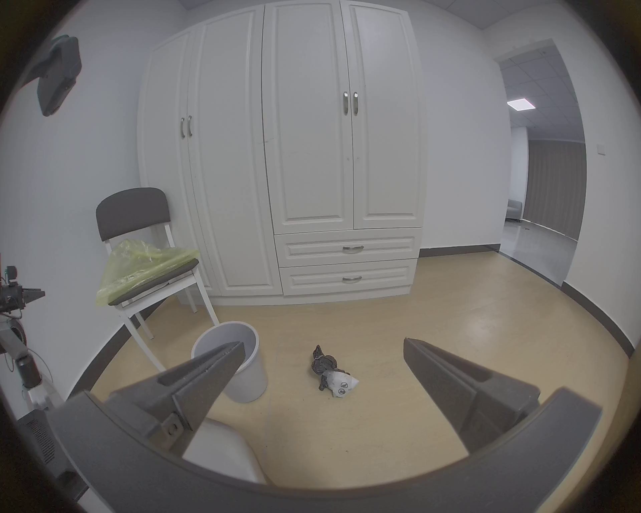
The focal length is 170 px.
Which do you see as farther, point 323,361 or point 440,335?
point 440,335

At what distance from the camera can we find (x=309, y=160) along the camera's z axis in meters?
0.72

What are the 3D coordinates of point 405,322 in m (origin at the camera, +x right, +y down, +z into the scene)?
(0.452, 0.347, 0.829)

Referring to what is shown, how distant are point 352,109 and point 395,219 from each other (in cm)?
57.1

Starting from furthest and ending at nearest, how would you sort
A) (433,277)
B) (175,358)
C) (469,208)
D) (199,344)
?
(469,208) → (433,277) → (175,358) → (199,344)

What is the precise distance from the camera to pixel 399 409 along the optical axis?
43.8cm

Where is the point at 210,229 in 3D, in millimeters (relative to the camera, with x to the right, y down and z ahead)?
(-576, -146, 812)

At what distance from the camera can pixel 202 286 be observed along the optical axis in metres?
0.65

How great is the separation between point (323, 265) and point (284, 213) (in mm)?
335

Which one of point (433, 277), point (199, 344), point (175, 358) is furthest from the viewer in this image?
point (433, 277)

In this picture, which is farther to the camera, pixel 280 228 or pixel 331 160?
pixel 280 228

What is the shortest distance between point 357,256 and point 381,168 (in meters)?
0.46

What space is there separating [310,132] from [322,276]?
2.360 feet

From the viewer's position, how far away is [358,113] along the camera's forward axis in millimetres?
633

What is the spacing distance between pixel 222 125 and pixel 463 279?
1.86m

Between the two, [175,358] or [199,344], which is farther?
[175,358]

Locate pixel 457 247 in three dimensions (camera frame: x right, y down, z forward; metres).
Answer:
(1.444, -0.099, 1.532)

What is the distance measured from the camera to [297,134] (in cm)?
66.4

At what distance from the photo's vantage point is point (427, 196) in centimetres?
133.1

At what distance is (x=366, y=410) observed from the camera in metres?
0.46

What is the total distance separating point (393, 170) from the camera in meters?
0.74

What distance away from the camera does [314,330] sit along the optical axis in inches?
32.94

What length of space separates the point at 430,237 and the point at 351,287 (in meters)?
1.06
